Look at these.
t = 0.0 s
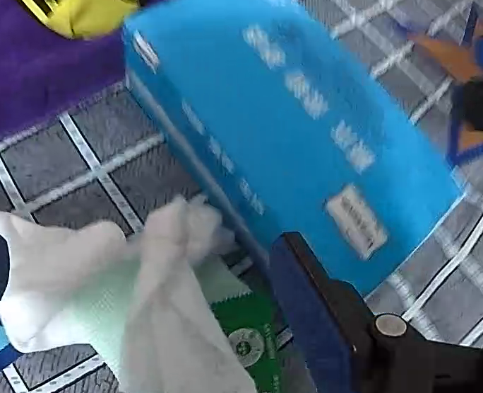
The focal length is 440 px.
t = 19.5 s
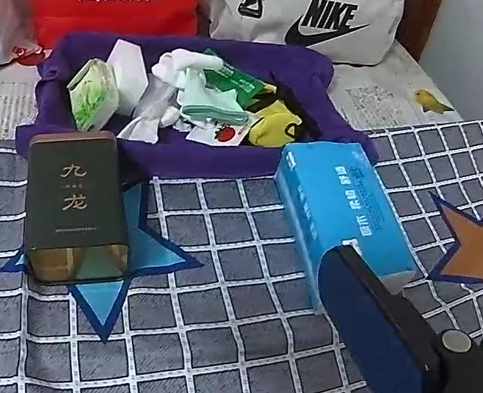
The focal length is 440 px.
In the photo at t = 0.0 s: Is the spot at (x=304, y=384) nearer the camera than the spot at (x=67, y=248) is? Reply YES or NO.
NO
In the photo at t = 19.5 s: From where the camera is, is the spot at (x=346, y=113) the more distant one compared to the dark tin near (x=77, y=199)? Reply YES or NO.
YES
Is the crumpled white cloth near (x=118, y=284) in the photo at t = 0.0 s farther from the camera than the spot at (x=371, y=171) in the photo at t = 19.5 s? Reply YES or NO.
NO
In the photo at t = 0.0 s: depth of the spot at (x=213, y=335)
14.8 centimeters
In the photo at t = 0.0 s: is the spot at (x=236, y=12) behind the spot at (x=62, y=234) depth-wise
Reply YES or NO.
YES
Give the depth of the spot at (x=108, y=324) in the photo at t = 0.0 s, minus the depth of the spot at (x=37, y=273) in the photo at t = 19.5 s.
-16.0 centimeters
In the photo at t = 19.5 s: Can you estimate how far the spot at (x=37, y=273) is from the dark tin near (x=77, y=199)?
6.9 centimeters
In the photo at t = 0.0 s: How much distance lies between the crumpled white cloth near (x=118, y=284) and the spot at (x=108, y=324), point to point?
1.6 centimeters
